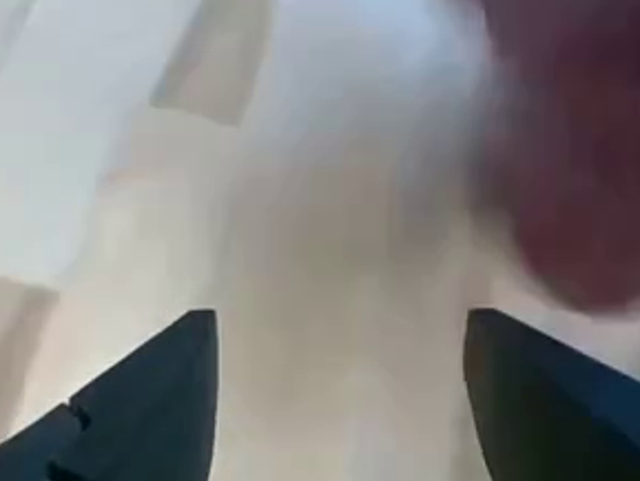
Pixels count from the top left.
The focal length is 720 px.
Report the depth value at point x=1, y=329. Use cm. Digits only. 20.2
In the actual world, point x=1, y=329 is how far from point x=111, y=273 in cm? Digits only. 3.5
Going by depth from the camera, is point x=280, y=12 the nearer one relative to point x=111, y=273? Write 1 for yes and 0 for no. 0
If I'm looking through this camera, how far away is point x=317, y=158 in cm? Digits only. 24.6
Estimate depth: point x=218, y=278. Use cm. Digits only. 22.1
